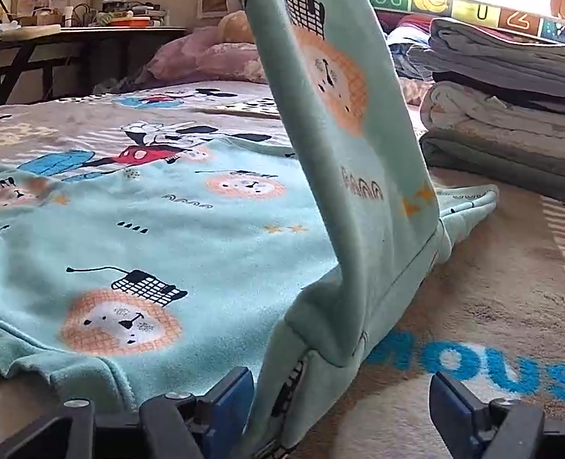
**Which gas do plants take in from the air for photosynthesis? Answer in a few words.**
Carbon dioxide

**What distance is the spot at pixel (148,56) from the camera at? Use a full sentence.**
Relative to the camera, the spot at pixel (148,56) sits at a depth of 210.8 centimeters.

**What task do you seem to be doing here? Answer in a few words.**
Folding a piece of clothing

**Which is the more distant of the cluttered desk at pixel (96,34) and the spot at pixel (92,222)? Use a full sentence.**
Comparing the cluttered desk at pixel (96,34) with the spot at pixel (92,222), the object at greater depth is the cluttered desk at pixel (96,34).

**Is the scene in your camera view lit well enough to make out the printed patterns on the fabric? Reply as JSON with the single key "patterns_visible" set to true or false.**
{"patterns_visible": true}

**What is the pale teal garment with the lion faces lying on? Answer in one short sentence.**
It is lying on a soft cloth or blanket with printed cartoon designs.

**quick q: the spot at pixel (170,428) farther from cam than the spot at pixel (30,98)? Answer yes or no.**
no

